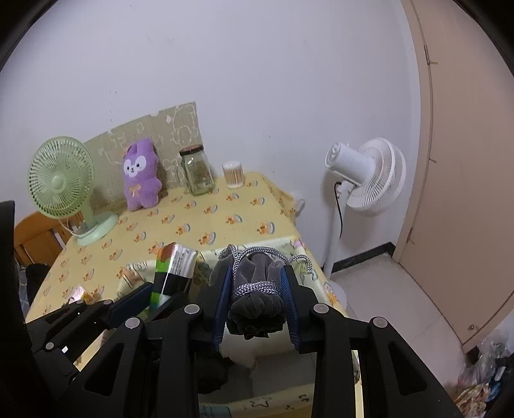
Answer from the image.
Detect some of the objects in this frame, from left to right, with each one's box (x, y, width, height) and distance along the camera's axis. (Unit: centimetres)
purple plush toy: [123, 138, 39, 73], 51.5 cm
glass jar: [179, 145, 35, 51], 51.4 cm
cotton swab container: [222, 161, 22, 28], 55.2 cm
white standing fan: [323, 138, 83, 141], 54.1 cm

